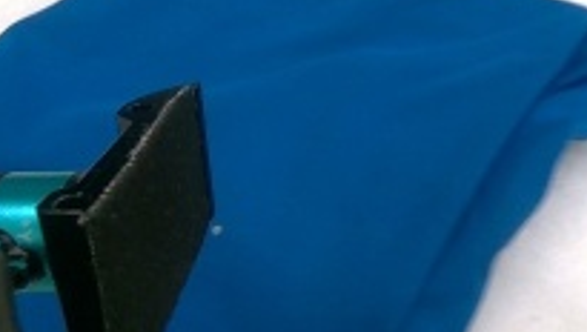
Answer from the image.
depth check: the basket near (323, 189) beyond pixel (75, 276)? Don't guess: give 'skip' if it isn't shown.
skip
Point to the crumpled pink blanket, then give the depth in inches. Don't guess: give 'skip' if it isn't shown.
skip
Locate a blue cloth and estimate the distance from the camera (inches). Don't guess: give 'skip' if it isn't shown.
(230, 70), 8.5 inches
